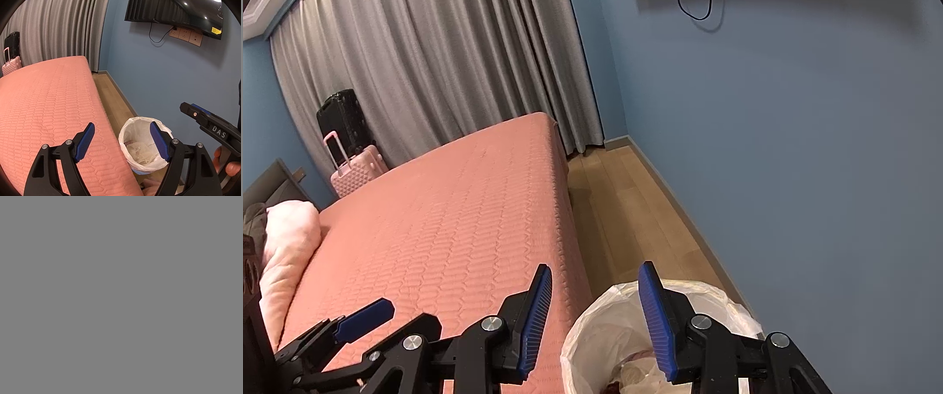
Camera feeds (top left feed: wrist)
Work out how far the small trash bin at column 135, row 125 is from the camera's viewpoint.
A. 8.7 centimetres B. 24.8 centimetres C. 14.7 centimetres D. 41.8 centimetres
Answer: D
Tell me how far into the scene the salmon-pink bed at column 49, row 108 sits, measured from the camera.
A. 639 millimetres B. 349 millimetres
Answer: B
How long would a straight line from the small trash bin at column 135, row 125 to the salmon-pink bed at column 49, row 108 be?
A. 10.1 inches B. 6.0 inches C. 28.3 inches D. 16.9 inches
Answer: D
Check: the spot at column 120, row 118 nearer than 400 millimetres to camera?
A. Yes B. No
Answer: B
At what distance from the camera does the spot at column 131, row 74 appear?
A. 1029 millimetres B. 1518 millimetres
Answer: A
